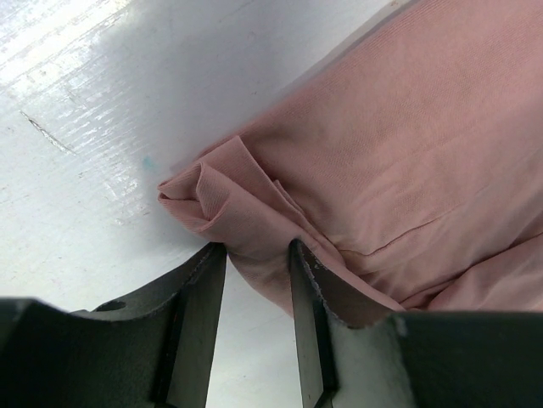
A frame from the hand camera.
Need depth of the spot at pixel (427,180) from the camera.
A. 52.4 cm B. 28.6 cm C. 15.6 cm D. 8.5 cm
C.
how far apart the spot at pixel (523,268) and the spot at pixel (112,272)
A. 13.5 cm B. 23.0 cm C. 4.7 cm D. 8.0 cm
B.
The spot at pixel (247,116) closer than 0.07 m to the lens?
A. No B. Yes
A.
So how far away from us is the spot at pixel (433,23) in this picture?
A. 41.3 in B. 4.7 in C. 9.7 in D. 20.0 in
B.
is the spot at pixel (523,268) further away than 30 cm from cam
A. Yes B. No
B.
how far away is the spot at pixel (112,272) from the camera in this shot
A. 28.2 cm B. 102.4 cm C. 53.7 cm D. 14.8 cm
D.
